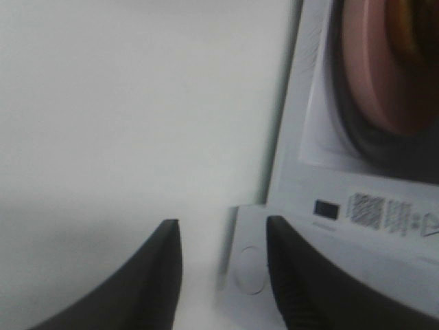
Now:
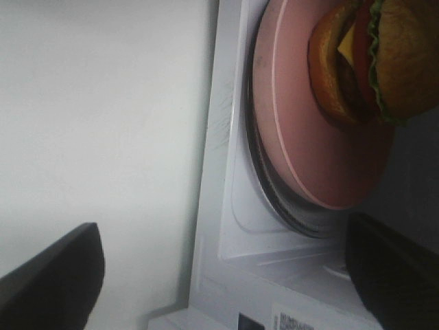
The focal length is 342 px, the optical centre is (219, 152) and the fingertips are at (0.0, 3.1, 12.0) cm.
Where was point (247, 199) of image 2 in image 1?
[323, 125]
